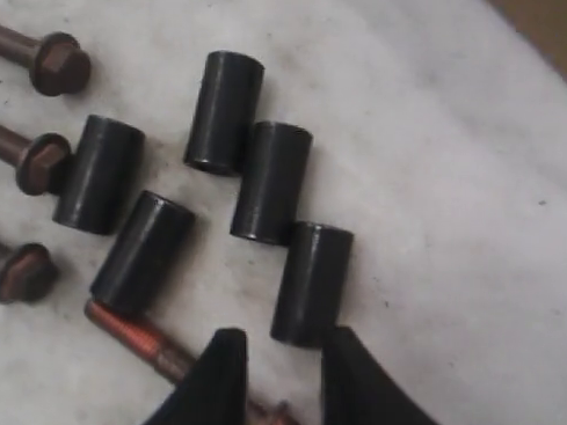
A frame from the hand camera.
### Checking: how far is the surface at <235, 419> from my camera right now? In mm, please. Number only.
97

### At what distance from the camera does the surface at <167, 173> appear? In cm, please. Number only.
18.0

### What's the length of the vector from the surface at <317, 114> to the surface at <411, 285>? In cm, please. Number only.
5.9

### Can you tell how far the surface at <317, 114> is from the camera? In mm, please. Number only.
175

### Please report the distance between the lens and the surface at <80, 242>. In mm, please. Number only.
181

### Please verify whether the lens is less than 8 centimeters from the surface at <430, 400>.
nope

